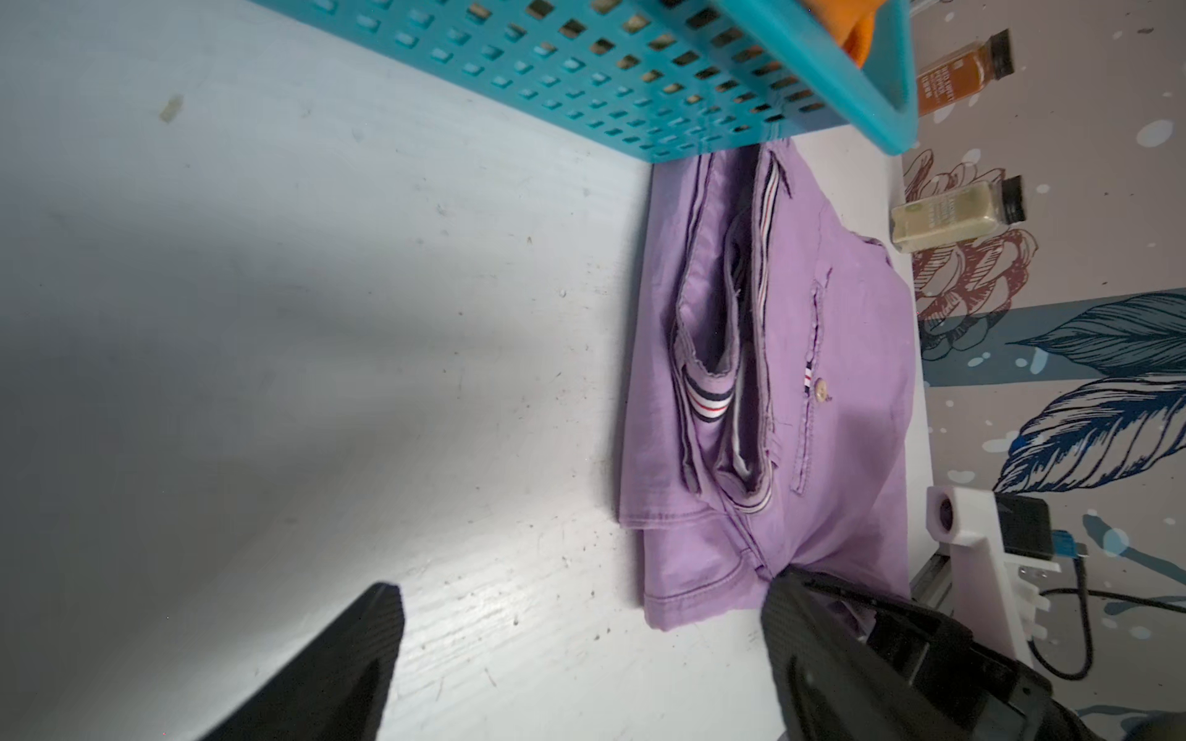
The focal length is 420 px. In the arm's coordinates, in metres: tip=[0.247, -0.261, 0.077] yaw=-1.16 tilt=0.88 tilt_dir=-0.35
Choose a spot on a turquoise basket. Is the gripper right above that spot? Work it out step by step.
Turquoise basket: pixel (664, 78)
Going straight down, the gripper lands at: (468, 537)
Offset right in the picture ≈ 0.032 m
Offset up in the picture ≈ 0.139 m
Picture right, in the arm's axes = (cos(yaw), sin(yaw)) = (cos(-1.16), sin(-1.16)) = (0.399, -0.917)
Picture up, in the arm's axes = (-sin(yaw), cos(yaw)) = (0.917, 0.399)
Move = offset right × picture right + offset up × picture up = 0.032 × (0.399, -0.917) + 0.139 × (0.917, 0.399) = (0.140, 0.026) m
Target = tip + move = (0.247, -0.261) + (0.140, 0.026) = (0.387, -0.235) m
Distance to move = √(0.140² + 0.026²) = 0.142 m
Lined up (within 0.02 m)? 0.142 ≥ 0.02, so no
